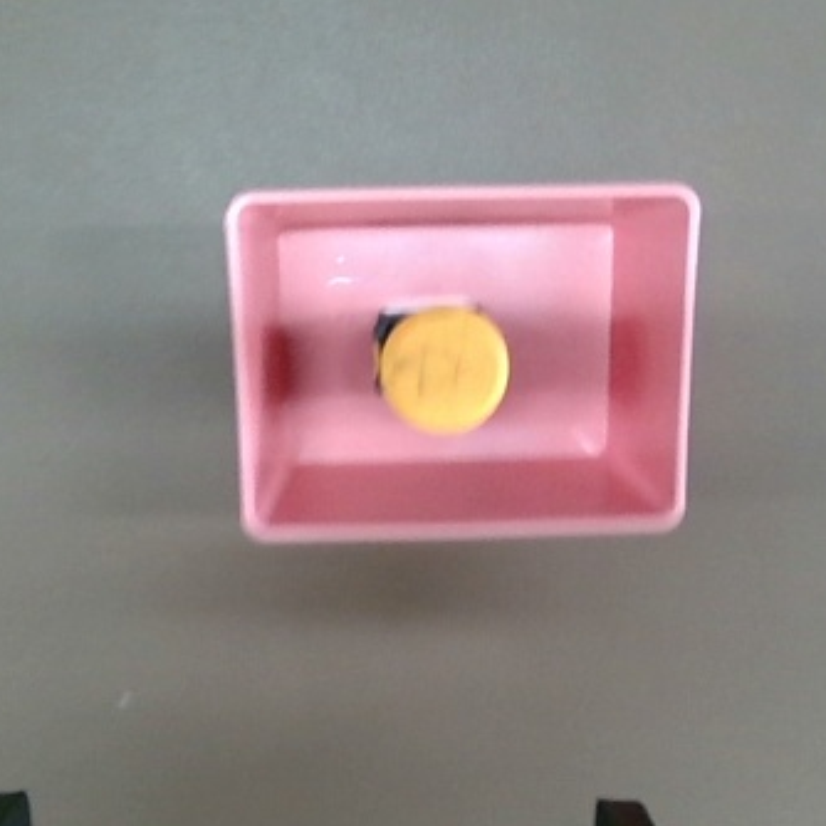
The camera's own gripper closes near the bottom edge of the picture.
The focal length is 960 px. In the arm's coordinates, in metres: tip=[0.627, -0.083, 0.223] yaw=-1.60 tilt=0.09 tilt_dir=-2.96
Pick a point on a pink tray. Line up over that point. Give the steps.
Pink tray: at (649, 347)
Spot straight below the gripper: (341, 512)
Offset right in the image ~ 0.108 m
Offset up in the image ~ 0.067 m
Image right, in the arm's axes = (cos(yaw), sin(yaw)) = (cos(-1.60), sin(-1.60)) = (-0.029, -1.000)
Image up, in the arm's axes = (-sin(yaw), cos(yaw)) = (1.000, -0.029)
Move = offset right * image right + offset up * image up = 0.108 * (-0.029, -1.000) + 0.067 * (1.000, -0.029) = (0.064, -0.110) m
Goal = tip + move = (0.627, -0.083) + (0.064, -0.110) = (0.691, -0.193) m
Length of the move = sqrt(0.064**2 + (-0.110)**2) = 0.127 m
Lined up before the move (within 0.02 m)? 0.127 >= 0.02, so no
